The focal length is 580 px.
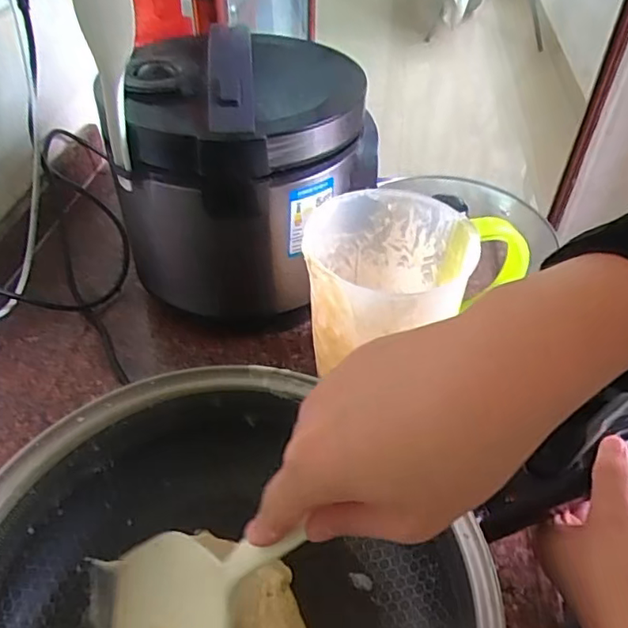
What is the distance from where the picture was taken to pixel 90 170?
2.515 ft

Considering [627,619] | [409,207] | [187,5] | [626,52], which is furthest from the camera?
[626,52]

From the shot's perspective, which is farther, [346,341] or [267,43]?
[267,43]

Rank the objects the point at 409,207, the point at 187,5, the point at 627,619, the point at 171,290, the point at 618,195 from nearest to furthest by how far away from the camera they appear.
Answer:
the point at 627,619, the point at 409,207, the point at 171,290, the point at 187,5, the point at 618,195

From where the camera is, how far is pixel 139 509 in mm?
392

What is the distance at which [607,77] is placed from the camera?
59.38 inches

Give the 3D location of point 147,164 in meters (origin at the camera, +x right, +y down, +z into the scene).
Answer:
(-0.127, -0.113, 0.442)

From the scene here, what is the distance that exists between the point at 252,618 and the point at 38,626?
0.124m

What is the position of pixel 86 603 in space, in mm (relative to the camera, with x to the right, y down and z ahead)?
(-137, 175, 351)

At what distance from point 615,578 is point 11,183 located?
64.5 cm

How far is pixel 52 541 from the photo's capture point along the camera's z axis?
364mm

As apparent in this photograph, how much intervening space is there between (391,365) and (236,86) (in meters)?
0.306

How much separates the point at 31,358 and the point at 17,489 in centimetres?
25.6

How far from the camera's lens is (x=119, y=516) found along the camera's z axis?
0.385 meters

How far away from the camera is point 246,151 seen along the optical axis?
1.371 ft

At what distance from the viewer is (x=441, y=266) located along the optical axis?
0.485 meters

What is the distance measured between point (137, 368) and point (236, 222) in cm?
18.1

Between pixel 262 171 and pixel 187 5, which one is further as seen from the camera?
pixel 187 5

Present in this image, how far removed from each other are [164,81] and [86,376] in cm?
27.0

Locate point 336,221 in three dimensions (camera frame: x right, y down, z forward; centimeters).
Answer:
(1.8, -7.6, 47.6)

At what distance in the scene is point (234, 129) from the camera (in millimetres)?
418

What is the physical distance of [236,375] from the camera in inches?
14.77

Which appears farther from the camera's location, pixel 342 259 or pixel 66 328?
pixel 66 328
